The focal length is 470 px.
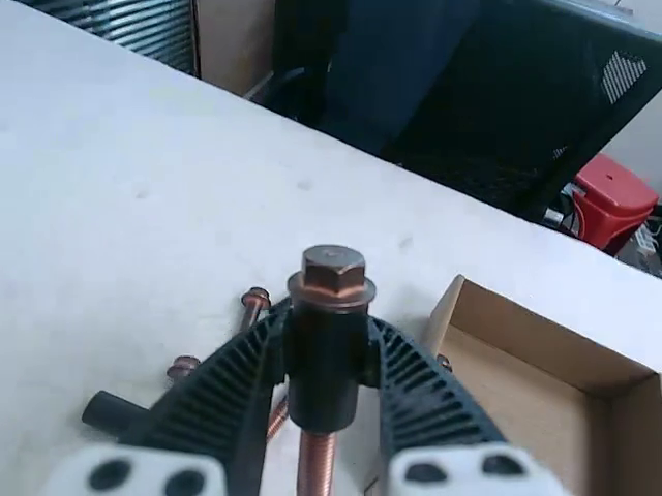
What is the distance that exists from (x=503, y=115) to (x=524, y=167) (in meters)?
0.111

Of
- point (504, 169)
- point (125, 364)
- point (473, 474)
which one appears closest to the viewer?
point (473, 474)

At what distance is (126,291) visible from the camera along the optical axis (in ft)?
1.046

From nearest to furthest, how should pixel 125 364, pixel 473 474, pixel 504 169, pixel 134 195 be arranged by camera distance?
pixel 473 474, pixel 125 364, pixel 134 195, pixel 504 169

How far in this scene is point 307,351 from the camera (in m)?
0.118

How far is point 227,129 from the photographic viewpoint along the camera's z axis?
508 mm

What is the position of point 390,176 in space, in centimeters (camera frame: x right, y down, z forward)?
(5.6, -8.1, 51.9)

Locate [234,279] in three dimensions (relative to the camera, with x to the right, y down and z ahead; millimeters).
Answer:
(-80, 24, 353)

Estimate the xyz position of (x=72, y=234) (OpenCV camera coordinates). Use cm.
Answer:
(-19.5, -1.0, 34.2)

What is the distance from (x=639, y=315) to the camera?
45.5cm

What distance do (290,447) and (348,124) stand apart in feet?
1.739

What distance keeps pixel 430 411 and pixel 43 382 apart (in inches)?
9.97

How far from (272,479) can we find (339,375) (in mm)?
171

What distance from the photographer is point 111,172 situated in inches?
15.98

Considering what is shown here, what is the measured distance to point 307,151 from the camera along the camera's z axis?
0.515m

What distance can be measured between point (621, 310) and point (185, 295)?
400 mm

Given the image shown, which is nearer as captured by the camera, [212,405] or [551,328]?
[212,405]

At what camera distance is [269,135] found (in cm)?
52.3

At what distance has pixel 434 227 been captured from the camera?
0.468 m

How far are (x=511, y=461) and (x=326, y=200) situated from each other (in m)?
0.389

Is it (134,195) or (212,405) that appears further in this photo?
(134,195)

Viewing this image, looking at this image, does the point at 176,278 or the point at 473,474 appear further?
the point at 176,278

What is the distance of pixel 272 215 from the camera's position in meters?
0.419
